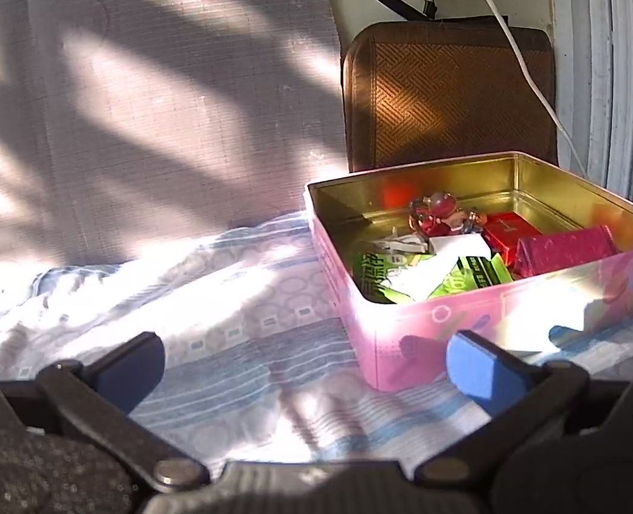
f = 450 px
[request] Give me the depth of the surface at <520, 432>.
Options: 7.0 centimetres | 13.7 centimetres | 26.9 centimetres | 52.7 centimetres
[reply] 7.0 centimetres
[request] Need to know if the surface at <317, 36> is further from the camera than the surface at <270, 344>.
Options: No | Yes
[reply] Yes
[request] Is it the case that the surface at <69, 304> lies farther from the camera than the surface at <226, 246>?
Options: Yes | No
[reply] No
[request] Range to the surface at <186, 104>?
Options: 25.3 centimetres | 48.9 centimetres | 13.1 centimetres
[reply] 48.9 centimetres
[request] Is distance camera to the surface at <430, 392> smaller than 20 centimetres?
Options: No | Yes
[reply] No
